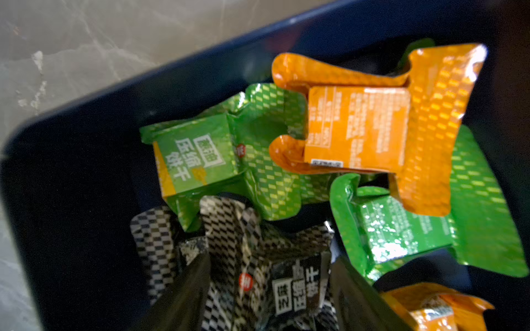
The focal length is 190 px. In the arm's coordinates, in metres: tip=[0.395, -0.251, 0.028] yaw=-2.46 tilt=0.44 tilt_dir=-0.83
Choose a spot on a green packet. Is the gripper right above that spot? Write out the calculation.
Green packet: pixel (212, 157)
Where the gripper would land: (266, 265)
Error right in the image ≈ -0.026 m
Error up in the image ≈ 0.052 m
Image right, in the arm's axes = (cos(yaw), sin(yaw)) = (cos(-2.46), sin(-2.46)) = (-0.777, -0.630)
Image up, in the arm's axes = (-sin(yaw), cos(yaw)) = (0.630, -0.777)
Move = error right * image right + error up * image up = -0.026 * (-0.777, -0.630) + 0.052 * (0.630, -0.777) = (0.053, -0.024) m
New position = tip + move = (0.395, -0.251) + (0.053, -0.024) = (0.448, -0.275) m
Distance to move = sqrt(0.053^2 + (-0.024)^2) = 0.058 m
Lined up (within 0.02 m)? 0.058 >= 0.02, so no
